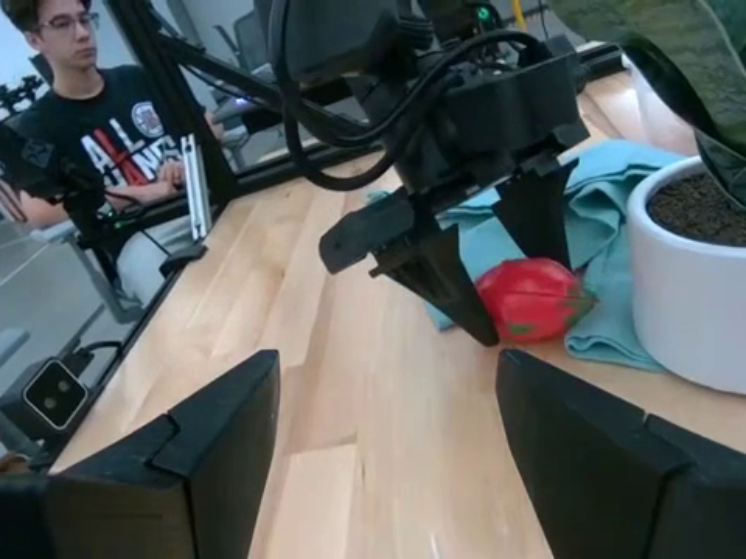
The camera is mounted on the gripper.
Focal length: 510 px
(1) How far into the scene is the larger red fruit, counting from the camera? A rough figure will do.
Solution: 28 cm
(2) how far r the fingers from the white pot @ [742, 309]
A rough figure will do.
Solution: 17 cm
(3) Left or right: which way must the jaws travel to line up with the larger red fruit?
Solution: right
